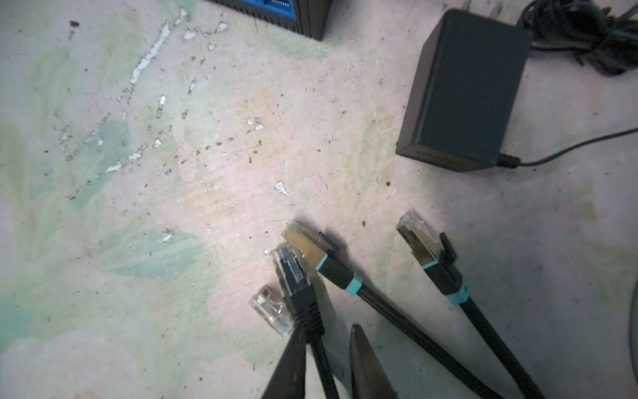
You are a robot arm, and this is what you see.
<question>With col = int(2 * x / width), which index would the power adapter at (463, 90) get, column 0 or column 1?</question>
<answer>column 1</answer>
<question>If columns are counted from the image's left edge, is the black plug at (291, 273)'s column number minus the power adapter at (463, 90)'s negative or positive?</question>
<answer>negative</answer>
